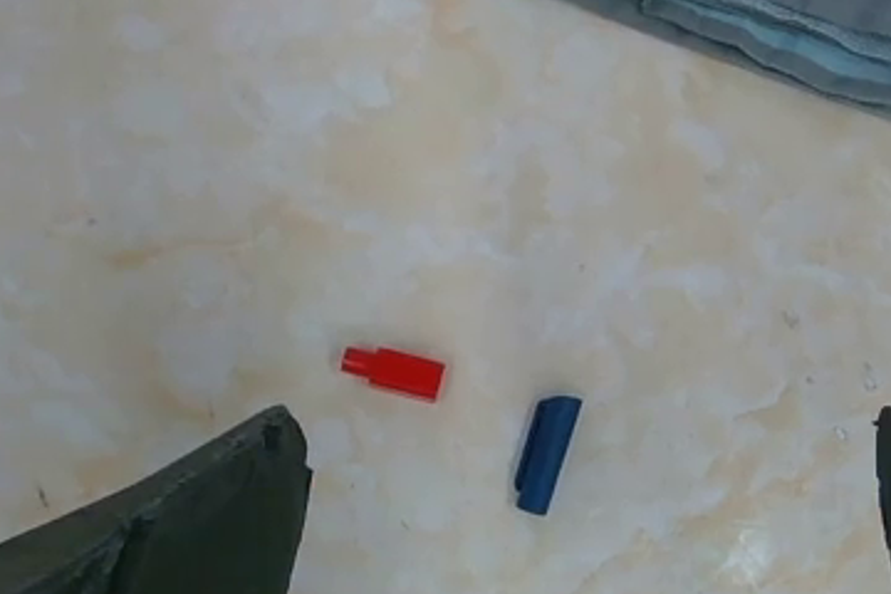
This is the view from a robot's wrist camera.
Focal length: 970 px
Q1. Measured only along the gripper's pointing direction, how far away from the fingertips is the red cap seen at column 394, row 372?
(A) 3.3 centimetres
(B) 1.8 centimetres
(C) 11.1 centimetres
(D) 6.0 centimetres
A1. C

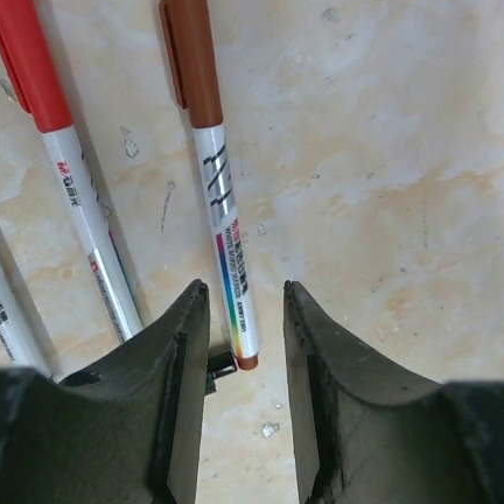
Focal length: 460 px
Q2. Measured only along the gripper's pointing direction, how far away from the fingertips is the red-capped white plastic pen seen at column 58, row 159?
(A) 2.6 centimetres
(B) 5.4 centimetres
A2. A

